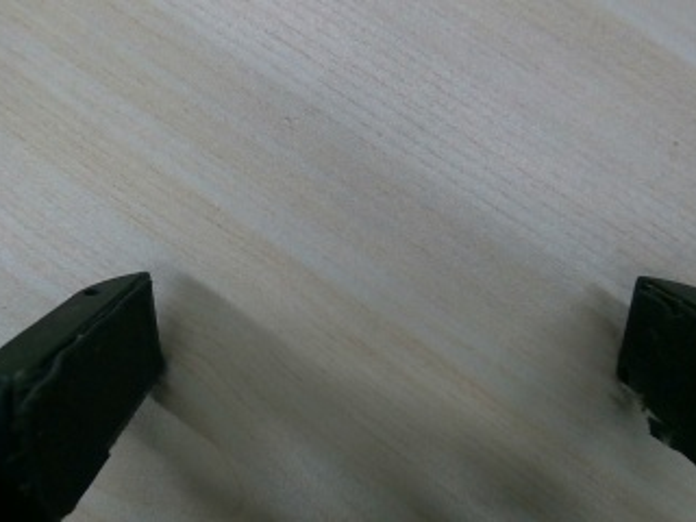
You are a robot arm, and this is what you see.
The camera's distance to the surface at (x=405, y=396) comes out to 3.9 inches.
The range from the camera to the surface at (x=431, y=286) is 4.0 inches.
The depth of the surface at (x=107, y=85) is 4.1 inches.
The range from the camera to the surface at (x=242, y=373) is 3.9 inches.
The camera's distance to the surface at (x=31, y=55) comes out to 4.1 inches.
